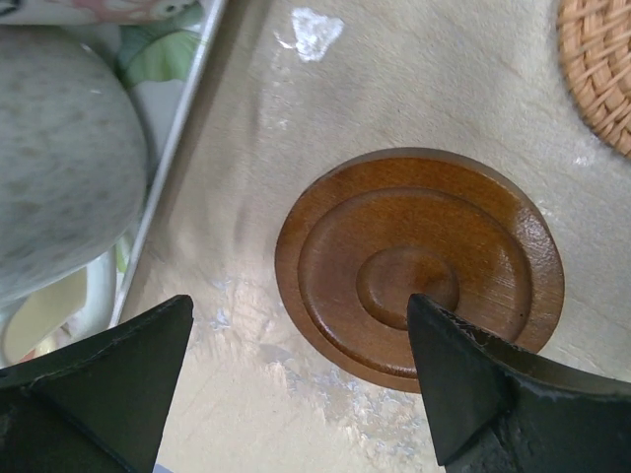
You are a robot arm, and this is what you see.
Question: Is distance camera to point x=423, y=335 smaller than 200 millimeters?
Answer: Yes.

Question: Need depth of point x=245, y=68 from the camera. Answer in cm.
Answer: 13.9 centimeters.

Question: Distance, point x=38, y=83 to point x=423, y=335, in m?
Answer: 0.136 meters.

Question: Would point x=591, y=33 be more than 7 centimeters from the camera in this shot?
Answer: Yes.

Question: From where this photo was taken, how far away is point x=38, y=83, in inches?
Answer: 4.1 inches.

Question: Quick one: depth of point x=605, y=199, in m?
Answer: 0.124 meters.

